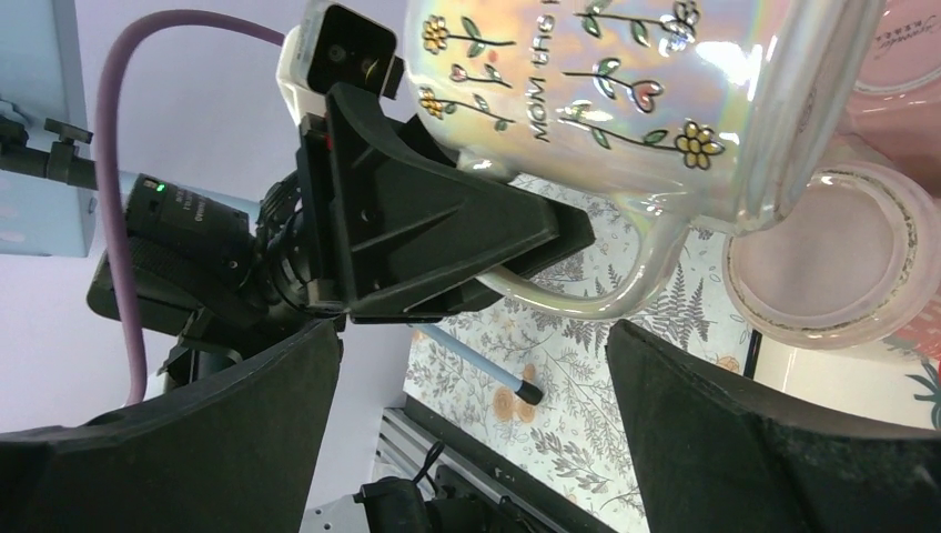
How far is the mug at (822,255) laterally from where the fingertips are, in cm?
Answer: About 15.1 cm right, I think.
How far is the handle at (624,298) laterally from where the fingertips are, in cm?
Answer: About 4.5 cm right, I think.
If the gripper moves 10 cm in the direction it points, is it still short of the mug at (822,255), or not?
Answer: No
